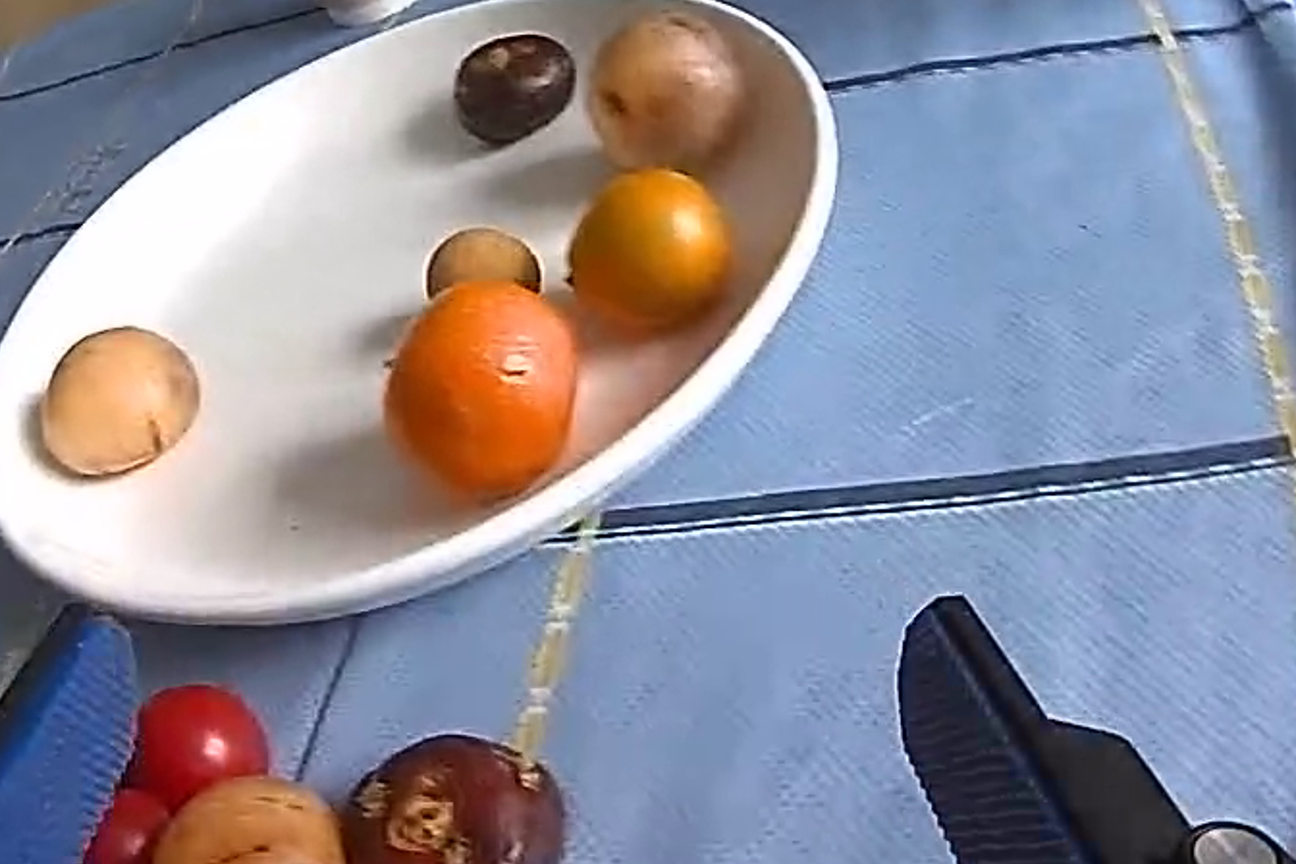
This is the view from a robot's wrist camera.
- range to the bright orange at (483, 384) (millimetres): 242
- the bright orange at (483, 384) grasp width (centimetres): 4
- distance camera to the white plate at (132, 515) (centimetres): 31
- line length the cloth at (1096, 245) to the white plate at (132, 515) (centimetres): 26
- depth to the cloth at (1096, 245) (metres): 0.27
